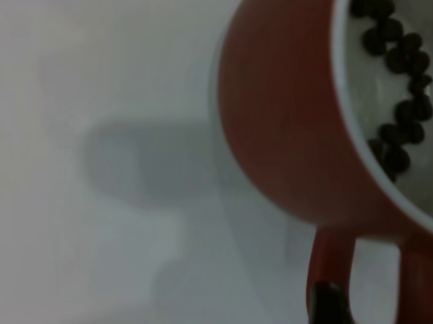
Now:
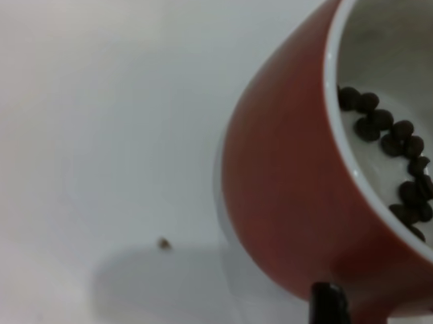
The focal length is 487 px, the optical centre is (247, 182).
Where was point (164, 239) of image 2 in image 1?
out of view
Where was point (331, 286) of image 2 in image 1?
on the gripper
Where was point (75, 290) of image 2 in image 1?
out of view
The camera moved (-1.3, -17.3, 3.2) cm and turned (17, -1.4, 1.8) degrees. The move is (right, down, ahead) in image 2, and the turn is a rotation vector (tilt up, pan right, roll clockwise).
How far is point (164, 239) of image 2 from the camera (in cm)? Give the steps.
Same point in image 1: out of view, so can't triangulate
Depth: about 16.9 cm
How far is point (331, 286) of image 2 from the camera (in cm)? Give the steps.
Same point in image 1: it moves with the camera, so can't triangulate
Depth: about 11.8 cm
